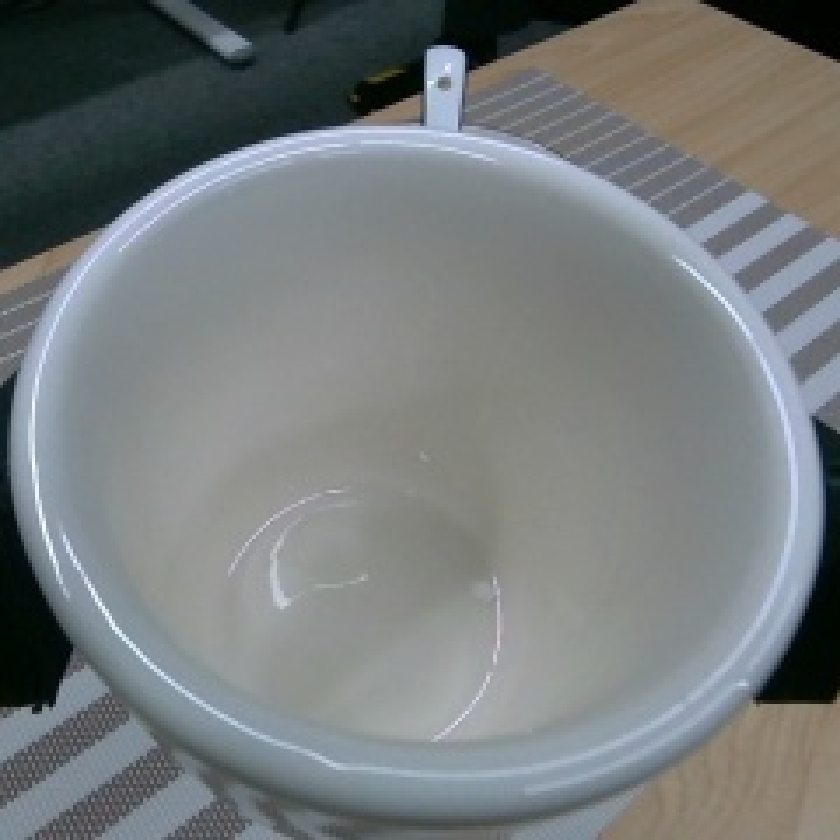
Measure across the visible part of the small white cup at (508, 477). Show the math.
Real size ≈ 7.6 cm
Opposite edges: (15, 477), (817, 477)
Size in the image = 817 - 15 = 802 px
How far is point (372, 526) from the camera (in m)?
0.113
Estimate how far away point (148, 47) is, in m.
1.792
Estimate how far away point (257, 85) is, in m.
1.693
